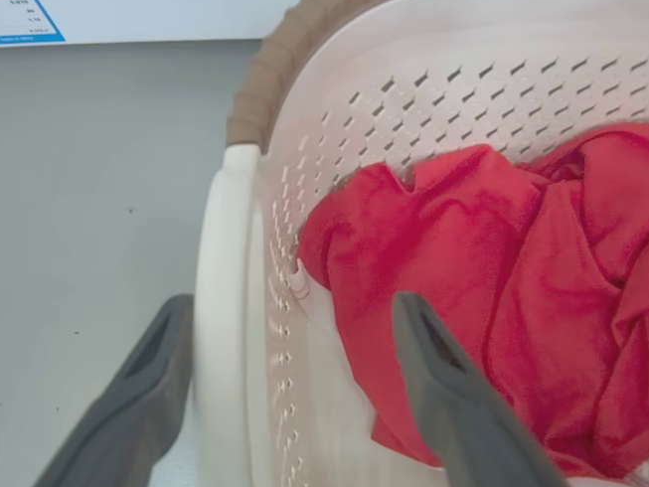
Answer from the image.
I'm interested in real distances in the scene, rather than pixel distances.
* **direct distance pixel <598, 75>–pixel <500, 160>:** 0.056 meters
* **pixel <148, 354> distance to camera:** 0.083 meters
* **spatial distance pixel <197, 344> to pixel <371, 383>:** 0.159 meters
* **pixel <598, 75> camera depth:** 0.195 meters
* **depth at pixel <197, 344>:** 0.094 meters
